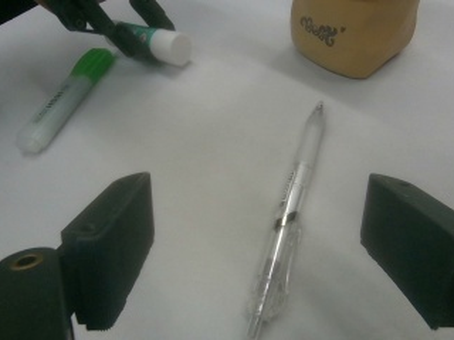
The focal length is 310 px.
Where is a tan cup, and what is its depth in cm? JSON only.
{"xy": [352, 33], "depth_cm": 19.1}
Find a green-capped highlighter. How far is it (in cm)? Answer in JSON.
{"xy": [36, 135], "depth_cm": 24.0}
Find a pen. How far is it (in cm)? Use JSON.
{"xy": [270, 293], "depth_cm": 14.3}
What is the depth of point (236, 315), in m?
0.148
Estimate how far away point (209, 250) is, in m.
0.169
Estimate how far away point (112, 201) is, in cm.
7.8
